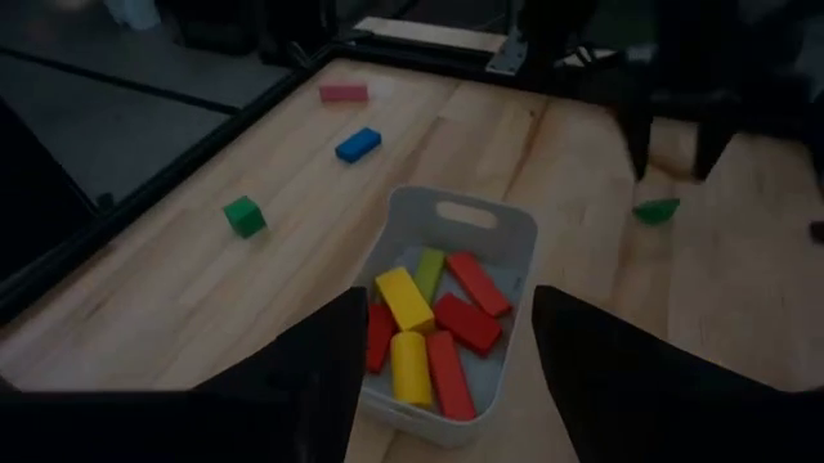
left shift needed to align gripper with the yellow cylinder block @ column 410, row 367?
yes
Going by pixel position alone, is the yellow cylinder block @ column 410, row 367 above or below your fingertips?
In the photo, the yellow cylinder block @ column 410, row 367 is below the fingertips.
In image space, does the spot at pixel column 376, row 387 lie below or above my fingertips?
The spot at pixel column 376, row 387 appears below the fingertips in the picture.
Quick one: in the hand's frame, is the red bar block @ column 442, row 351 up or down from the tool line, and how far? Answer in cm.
The gripper's vertical error to the red bar block @ column 442, row 351, expressed in its own frame, is 15.2 centimetres down.
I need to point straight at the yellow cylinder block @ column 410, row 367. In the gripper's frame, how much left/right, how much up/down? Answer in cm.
Go 1.5 centimetres to the left and 15.3 centimetres down.
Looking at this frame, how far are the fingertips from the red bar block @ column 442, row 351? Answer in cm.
That's about 24.7 centimetres.
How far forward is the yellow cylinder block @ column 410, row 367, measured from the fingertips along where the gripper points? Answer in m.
It's 0.175 metres.
